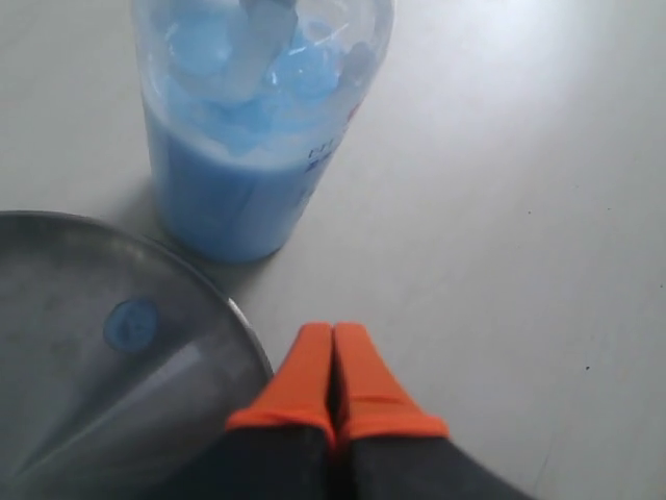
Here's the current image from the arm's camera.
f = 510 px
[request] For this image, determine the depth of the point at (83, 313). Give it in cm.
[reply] 27.0 cm
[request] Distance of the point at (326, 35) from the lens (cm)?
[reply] 15.7 cm
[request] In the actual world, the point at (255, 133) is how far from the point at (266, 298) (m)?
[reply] 0.144 m
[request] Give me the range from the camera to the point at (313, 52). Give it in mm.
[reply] 158 mm
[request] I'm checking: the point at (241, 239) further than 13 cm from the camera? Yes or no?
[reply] yes
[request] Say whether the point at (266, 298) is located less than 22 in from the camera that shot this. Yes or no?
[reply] yes
